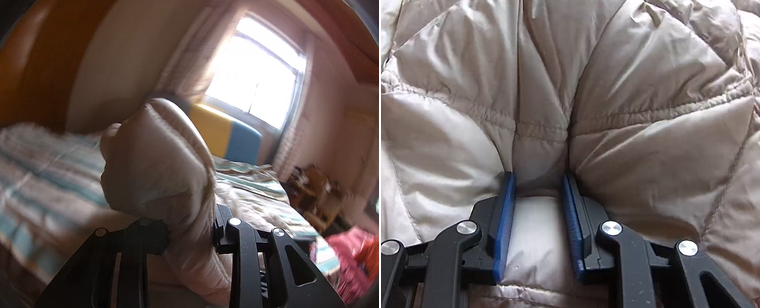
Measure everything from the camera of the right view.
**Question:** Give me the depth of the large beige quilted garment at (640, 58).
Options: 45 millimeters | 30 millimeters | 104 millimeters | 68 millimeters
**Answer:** 104 millimeters

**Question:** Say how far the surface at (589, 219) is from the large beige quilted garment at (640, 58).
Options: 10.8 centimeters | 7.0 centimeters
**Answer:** 7.0 centimeters

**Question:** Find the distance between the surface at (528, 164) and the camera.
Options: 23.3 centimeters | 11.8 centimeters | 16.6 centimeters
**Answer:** 11.8 centimeters

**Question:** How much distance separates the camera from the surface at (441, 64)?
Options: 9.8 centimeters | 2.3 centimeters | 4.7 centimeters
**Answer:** 9.8 centimeters

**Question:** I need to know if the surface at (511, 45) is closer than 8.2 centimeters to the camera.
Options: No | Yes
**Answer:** No

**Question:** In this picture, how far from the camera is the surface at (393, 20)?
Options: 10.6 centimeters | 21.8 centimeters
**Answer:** 10.6 centimeters

